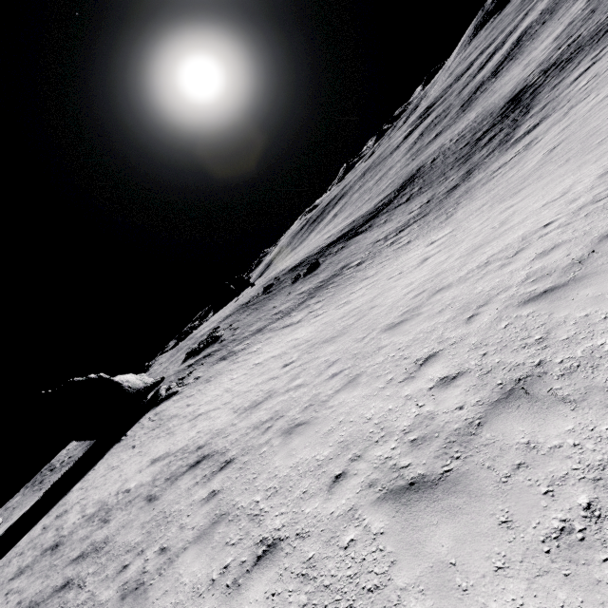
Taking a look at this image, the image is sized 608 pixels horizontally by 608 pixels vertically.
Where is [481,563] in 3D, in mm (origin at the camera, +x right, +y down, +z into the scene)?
(1487, 2180, 2551)

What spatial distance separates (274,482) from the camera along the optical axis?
5.81 metres

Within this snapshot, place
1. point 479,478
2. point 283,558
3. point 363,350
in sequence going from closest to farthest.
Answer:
1. point 479,478
2. point 283,558
3. point 363,350

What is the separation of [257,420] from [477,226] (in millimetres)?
12315

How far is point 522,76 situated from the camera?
3581 cm

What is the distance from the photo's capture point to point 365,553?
10.9 feet

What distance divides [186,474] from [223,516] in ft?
13.7

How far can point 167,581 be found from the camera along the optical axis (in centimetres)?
530

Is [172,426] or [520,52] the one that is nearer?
[172,426]

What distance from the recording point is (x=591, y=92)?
61.7 ft

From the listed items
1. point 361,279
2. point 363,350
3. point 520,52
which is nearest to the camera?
point 363,350

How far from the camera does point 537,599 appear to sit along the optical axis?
7.07 ft

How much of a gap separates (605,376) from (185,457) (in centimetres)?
1160

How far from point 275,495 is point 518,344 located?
186 inches

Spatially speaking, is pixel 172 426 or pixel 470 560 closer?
pixel 470 560

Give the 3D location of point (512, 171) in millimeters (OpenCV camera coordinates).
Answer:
(12915, -8208, 18828)

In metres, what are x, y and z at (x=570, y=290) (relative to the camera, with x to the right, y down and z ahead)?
(4.35, -0.22, 4.96)

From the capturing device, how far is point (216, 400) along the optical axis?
1592 centimetres

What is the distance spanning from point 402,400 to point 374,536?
7.67 ft

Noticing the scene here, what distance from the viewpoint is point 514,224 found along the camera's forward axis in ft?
33.0

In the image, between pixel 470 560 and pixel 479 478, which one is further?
pixel 479 478

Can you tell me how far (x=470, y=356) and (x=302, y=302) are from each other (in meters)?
22.9

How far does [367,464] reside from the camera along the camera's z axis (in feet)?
14.9
